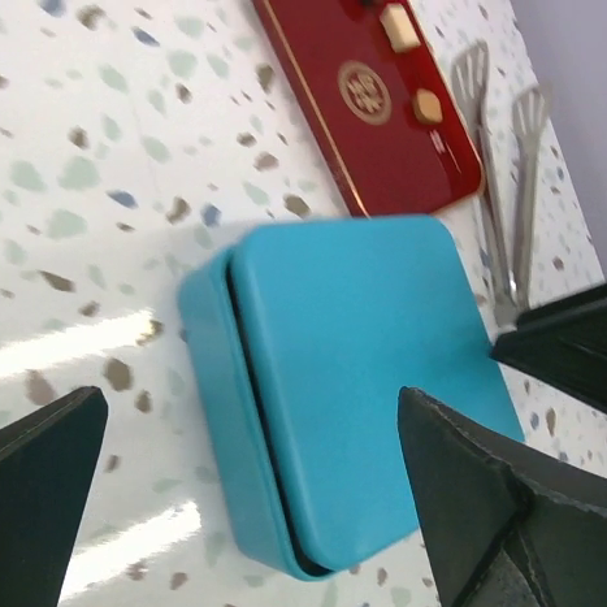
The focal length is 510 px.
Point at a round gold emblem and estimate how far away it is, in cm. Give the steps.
Location: (363, 90)
Edge pixels: (341, 68), (389, 117)
Size in pixels = √((389 - 341)² + (117 - 68)²) = 69 px
Real size ≈ 5.9 cm
Depth = focal length × real size / size in pixels = 510 × 5.9 / 69 = 43.6 cm
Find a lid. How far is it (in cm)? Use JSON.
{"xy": [360, 308], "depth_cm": 29.1}
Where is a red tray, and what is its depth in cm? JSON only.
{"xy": [394, 165], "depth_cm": 43.0}
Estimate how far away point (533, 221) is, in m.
0.487
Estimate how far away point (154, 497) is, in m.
0.279
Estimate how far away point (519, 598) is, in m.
0.078
